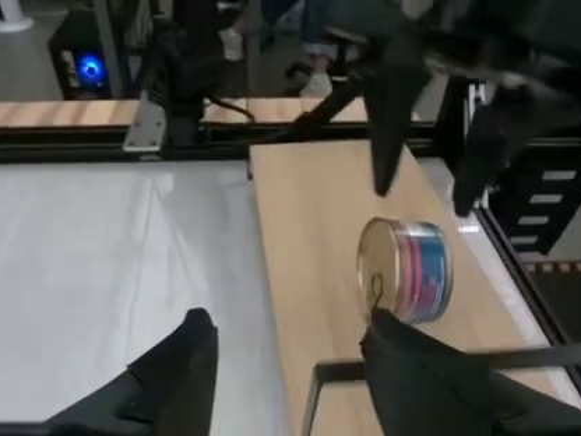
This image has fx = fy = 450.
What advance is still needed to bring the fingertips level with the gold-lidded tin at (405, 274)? 7.7 in
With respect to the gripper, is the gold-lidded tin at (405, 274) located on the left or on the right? right
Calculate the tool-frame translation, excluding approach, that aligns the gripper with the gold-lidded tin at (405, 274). 3.9 in to the right, 2.5 in down
